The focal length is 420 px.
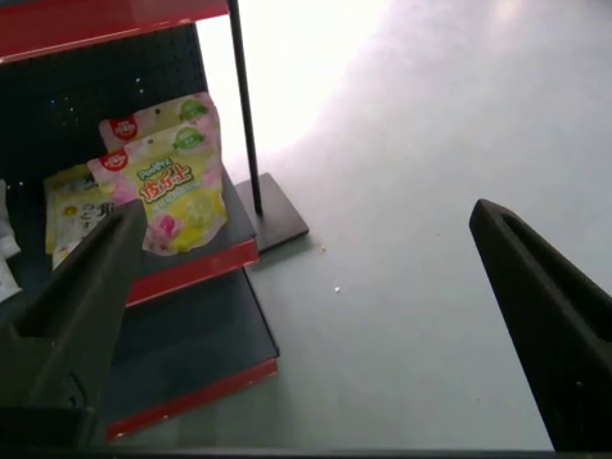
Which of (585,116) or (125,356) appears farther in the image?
(585,116)

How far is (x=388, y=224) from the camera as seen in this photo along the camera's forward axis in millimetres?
1379

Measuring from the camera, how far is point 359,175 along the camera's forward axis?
1.497m

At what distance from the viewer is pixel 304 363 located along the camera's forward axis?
1105 mm

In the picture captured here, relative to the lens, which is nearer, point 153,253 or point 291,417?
point 153,253

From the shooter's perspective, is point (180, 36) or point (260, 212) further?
point (260, 212)

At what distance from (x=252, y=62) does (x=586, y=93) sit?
1.403m

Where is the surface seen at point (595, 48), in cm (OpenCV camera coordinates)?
(131.9, -83.0, 203.0)

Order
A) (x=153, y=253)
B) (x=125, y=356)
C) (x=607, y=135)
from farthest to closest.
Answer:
(x=607, y=135) → (x=125, y=356) → (x=153, y=253)

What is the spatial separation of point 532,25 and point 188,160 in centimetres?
215.2

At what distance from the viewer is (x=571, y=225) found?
1.423 metres

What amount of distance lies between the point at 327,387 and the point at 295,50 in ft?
4.839

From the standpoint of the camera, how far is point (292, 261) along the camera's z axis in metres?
1.280

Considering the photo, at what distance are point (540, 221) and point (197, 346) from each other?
1130mm

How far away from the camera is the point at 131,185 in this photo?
585 mm

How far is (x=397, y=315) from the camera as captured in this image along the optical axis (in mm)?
1197

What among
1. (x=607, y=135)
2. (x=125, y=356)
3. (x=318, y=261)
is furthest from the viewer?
(x=607, y=135)

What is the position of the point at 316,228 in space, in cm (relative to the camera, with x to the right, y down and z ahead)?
(3.4, -0.2, 135.8)

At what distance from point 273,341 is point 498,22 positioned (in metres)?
1.946

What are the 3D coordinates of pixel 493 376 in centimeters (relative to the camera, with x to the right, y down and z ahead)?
(47.7, 37.6, 111.7)

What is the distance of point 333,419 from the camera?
3.388 feet

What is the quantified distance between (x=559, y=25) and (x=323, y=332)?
1977 mm

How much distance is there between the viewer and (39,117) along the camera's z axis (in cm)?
71.7
